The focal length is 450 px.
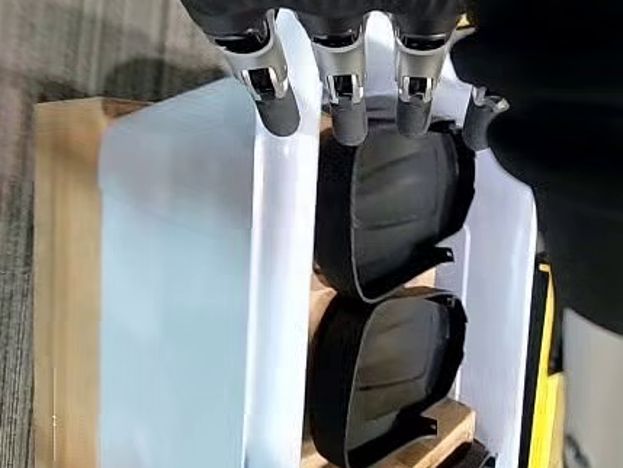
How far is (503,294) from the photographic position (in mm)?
526

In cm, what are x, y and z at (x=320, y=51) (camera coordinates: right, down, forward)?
(0.3, -5.9, 14.8)

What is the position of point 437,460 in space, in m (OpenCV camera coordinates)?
(0.126, 0.226, 0.439)

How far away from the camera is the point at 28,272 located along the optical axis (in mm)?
545

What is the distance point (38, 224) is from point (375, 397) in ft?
1.31

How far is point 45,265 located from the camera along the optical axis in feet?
1.69

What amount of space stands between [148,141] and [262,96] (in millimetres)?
223

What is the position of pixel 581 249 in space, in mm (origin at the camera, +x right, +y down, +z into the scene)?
(36, 2, 56)

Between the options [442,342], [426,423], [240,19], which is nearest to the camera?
[240,19]

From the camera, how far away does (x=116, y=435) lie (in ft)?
1.35

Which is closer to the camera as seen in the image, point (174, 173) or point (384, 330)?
point (174, 173)

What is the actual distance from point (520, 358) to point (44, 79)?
0.62m

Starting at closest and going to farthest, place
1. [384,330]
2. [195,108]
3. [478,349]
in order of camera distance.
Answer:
1. [195,108]
2. [384,330]
3. [478,349]

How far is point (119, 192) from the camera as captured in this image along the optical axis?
389 millimetres

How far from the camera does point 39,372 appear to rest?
54.5 centimetres

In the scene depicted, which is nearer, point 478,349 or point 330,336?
point 330,336

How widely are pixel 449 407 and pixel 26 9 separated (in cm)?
61.6

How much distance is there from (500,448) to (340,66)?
20.86 inches

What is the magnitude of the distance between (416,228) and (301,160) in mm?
226

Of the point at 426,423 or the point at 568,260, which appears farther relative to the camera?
the point at 426,423

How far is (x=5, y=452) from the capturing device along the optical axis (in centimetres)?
55.7

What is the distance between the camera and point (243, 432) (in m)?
0.23

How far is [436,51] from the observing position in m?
0.14
